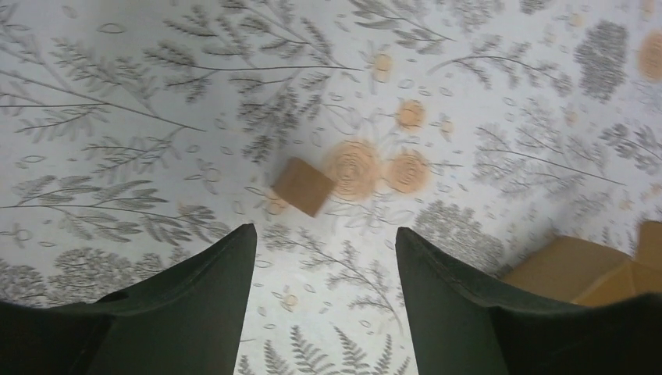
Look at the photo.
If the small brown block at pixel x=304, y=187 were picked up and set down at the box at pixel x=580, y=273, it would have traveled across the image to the right.
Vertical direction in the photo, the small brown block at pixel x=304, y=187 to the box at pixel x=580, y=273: down.
